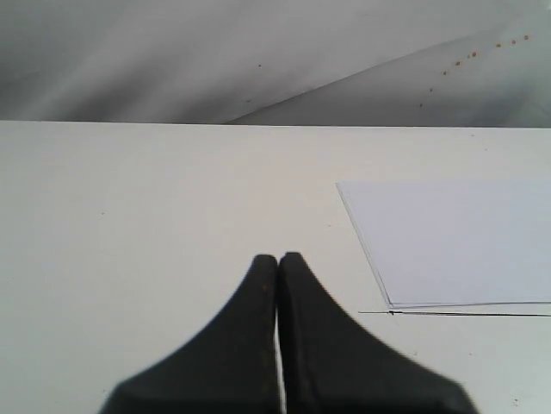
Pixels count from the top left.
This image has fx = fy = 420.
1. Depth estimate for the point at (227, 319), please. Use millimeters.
~81 mm
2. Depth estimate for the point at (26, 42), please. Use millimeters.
~736 mm
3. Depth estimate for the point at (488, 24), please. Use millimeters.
~791 mm
